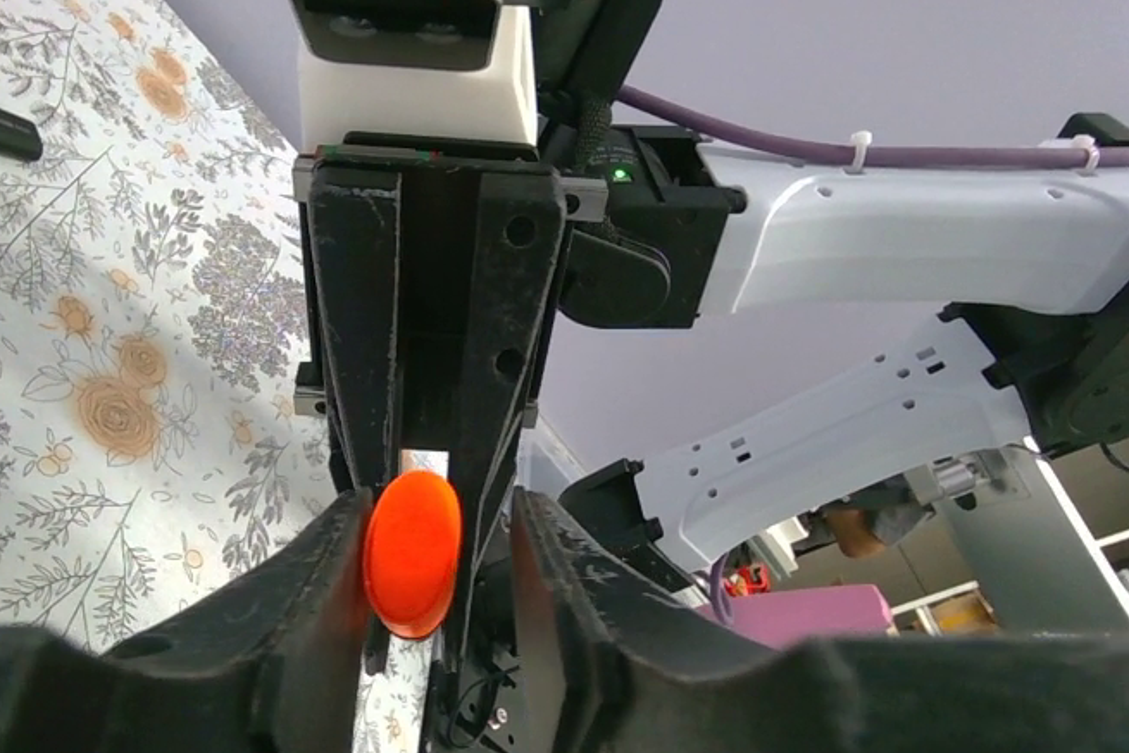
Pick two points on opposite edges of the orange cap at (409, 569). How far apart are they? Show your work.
Physical size ~ 2.7 cm
Edges: (403, 636), (419, 471)
Size in the image = sqrt((419 - 403)**2 + (636 - 471)**2) = 166 px
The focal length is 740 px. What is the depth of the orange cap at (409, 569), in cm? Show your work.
Distance from the camera = focal length * physical size / size in the image = 740 * 2.7 / 166 = 12.0 cm
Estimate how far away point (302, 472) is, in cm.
44.4
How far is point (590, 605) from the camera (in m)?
0.09
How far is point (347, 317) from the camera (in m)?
0.18
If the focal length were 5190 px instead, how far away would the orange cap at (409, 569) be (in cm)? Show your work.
Distance from the camera = focal length * physical size / size in the image = 5190 * 2.7 / 166 = 84.4 cm
